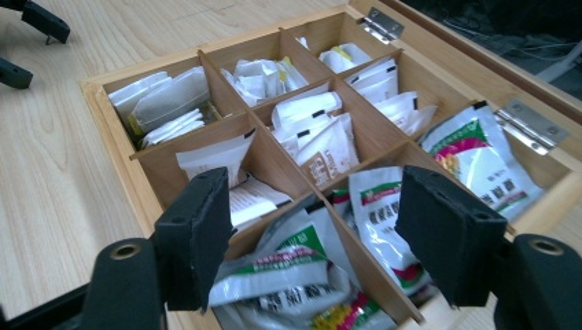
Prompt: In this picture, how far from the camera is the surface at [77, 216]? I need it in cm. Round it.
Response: 21

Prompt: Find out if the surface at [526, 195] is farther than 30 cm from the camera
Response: no

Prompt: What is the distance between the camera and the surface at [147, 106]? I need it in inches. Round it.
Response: 8

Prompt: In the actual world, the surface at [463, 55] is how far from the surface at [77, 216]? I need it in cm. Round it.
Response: 30

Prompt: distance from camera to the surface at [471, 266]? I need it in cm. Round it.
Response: 7

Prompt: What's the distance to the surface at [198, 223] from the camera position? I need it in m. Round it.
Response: 0.07

